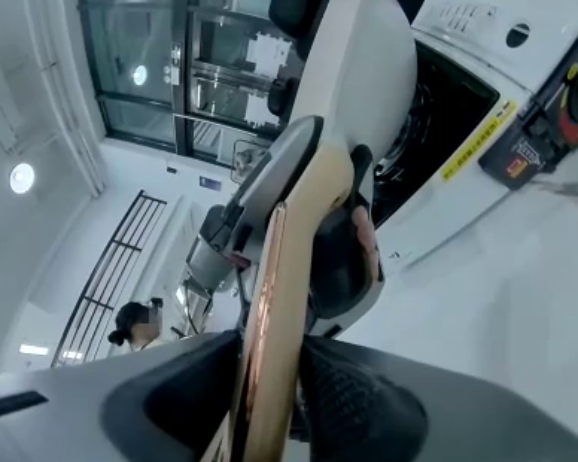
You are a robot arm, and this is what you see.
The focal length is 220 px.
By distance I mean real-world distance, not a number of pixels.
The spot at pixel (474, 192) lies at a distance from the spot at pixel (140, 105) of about 15.2 ft.
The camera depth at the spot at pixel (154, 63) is 8.5 ft.
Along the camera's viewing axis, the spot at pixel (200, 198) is 15.0 ft out.
